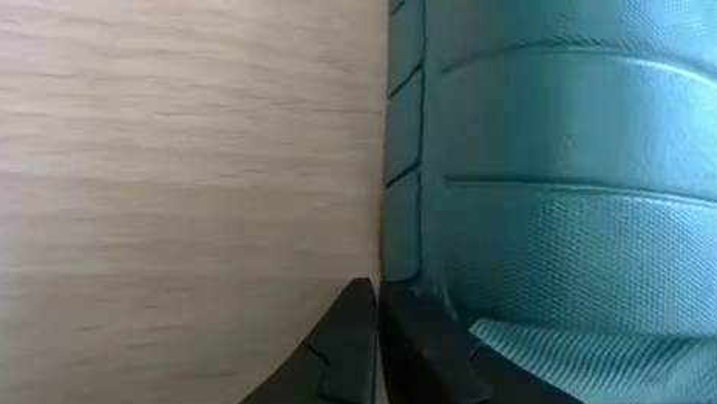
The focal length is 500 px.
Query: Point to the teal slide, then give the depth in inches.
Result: x=591, y=171, 4 in
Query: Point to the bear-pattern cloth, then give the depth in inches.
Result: bear-pattern cloth not visible
